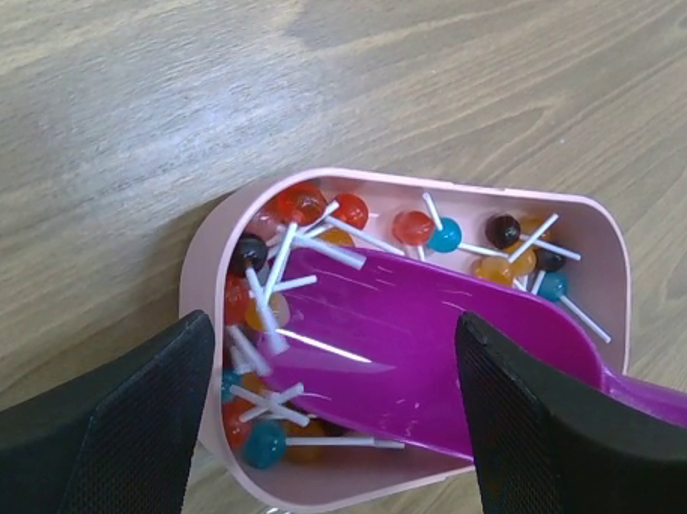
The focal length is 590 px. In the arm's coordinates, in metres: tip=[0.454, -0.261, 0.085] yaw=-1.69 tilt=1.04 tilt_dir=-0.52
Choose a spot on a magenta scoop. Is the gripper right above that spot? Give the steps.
Magenta scoop: at (370, 331)
Where the gripper would land: (264, 314)
Offset right in the picture ≈ 0.031 m
Offset up in the picture ≈ -0.005 m
Picture right, in the arm's axes = (cos(yaw), sin(yaw)) = (cos(-1.69), sin(-1.69)) = (-0.119, -0.993)
Picture up, in the arm's axes = (-sin(yaw), cos(yaw)) = (0.993, -0.119)
Move = offset right × picture right + offset up × picture up = 0.031 × (-0.119, -0.993) + (-0.005) × (0.993, -0.119) = (-0.009, -0.030) m
Goal = tip + move = (0.454, -0.261) + (-0.009, -0.030) = (0.445, -0.291) m
Distance to move = √((-0.009)² + (-0.030)²) = 0.031 m
Lined up (within 0.02 m)? 0.031 ≥ 0.02, so no
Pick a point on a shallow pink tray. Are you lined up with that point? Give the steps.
Shallow pink tray: at (349, 475)
Where the gripper would land: (264, 314)
Offset right in the picture ≈ 0.032 m
Offset up in the picture ≈ -0.056 m
Picture right, in the arm's axes = (cos(yaw), sin(yaw)) = (cos(-1.69), sin(-1.69)) = (-0.119, -0.993)
Picture up, in the arm's axes = (-sin(yaw), cos(yaw)) = (0.993, -0.119)
Move = offset right × picture right + offset up × picture up = 0.032 × (-0.119, -0.993) + (-0.056) × (0.993, -0.119) = (-0.059, -0.025) m
Goal = tip + move = (0.454, -0.261) + (-0.059, -0.025) = (0.395, -0.286) m
Distance to move = √((-0.059)² + (-0.025)²) = 0.064 m
Lined up (within 0.02 m)? 0.064 ≥ 0.02, so no
